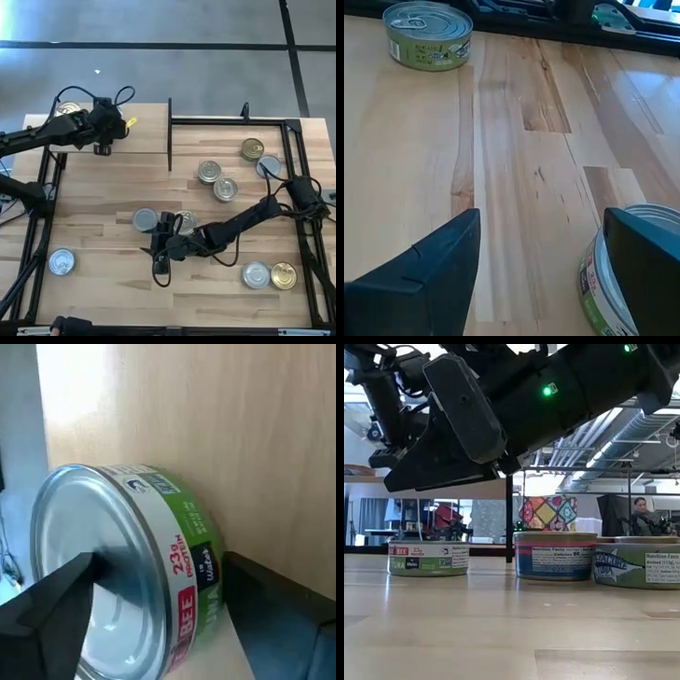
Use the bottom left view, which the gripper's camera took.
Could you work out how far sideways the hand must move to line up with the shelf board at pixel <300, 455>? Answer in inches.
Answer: 1.5 inches to the right.
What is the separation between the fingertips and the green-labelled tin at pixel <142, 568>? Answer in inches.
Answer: Around 0.8 inches.
